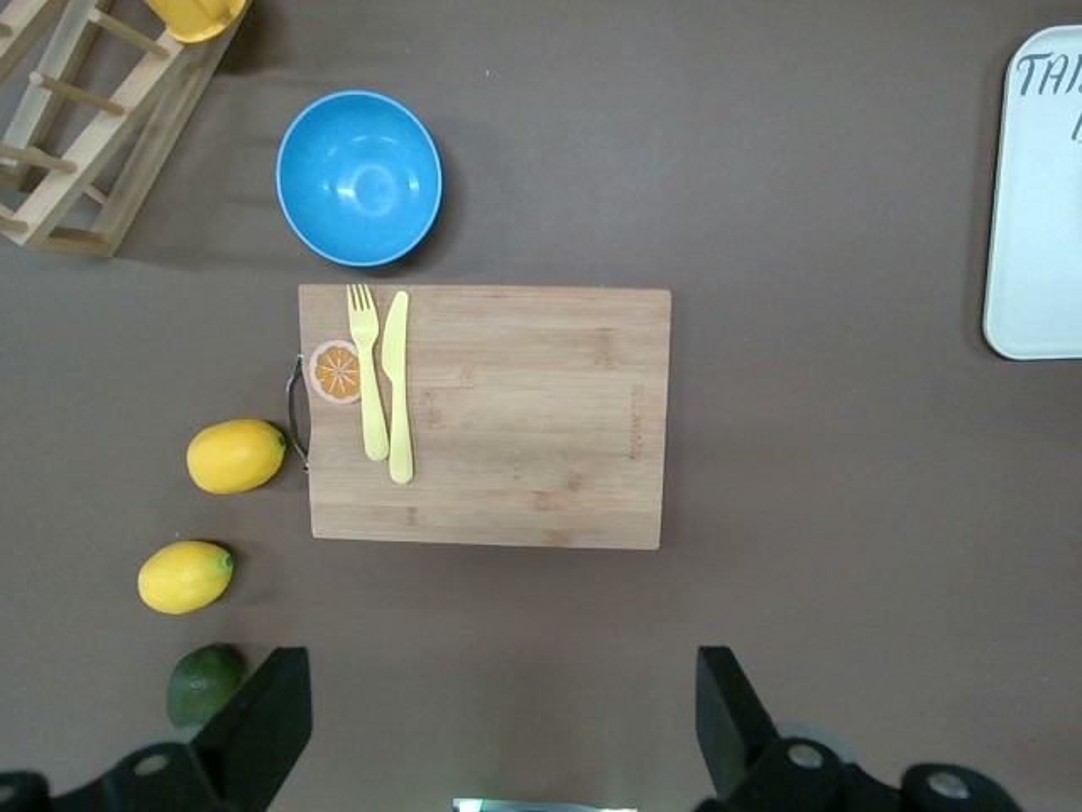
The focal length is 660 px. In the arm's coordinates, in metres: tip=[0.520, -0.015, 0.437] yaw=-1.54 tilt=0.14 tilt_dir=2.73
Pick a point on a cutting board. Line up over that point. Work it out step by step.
Cutting board: at (538, 384)
Going straight down, the gripper lands at: (563, 379)
Offset right in the image ≈ -0.022 m
Offset up in the image ≈ -0.004 m
Image right, in the arm's axes = (cos(yaw), sin(yaw)) = (cos(-1.54), sin(-1.54)) = (0.031, -1.000)
Image up, in the arm's axes = (-sin(yaw), cos(yaw)) = (1.000, 0.031)
Move = offset right * image right + offset up * image up = -0.022 * (0.031, -1.000) + (-0.004) * (1.000, 0.031) = (-0.005, 0.022) m
Goal = tip + move = (0.520, -0.015) + (-0.005, 0.022) = (0.515, 0.007) m
Length of the move = sqrt((-0.005)^2 + 0.022^2) = 0.023 m
Lined up already (within 0.02 m)? 0.023 >= 0.02, so no
